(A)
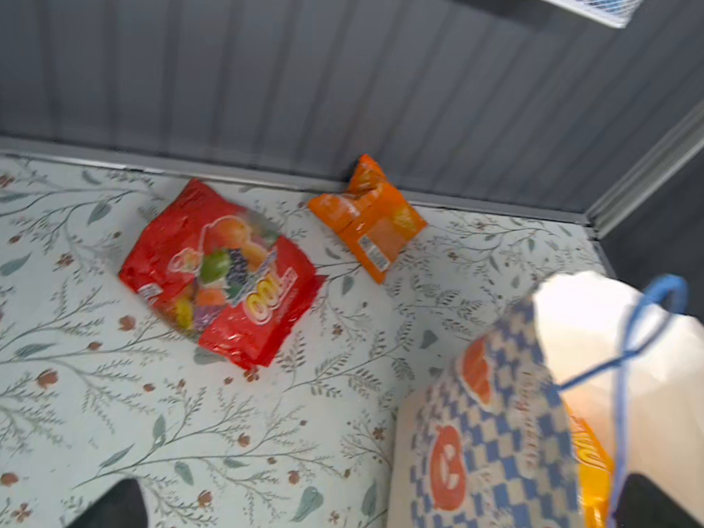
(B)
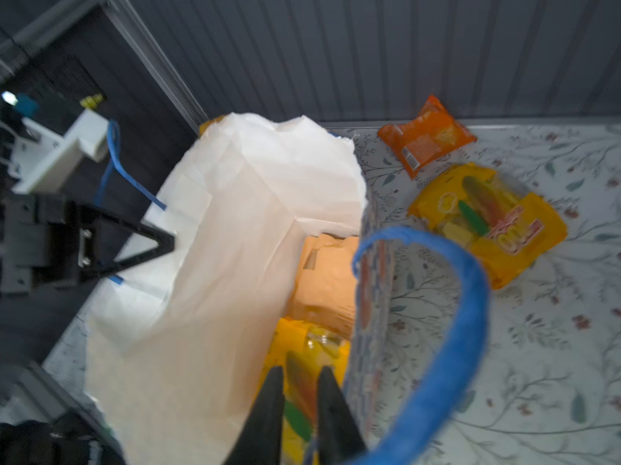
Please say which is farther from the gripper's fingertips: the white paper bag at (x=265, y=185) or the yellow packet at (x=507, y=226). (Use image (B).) yellow packet
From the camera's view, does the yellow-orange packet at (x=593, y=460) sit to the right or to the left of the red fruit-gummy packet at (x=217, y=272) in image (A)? right
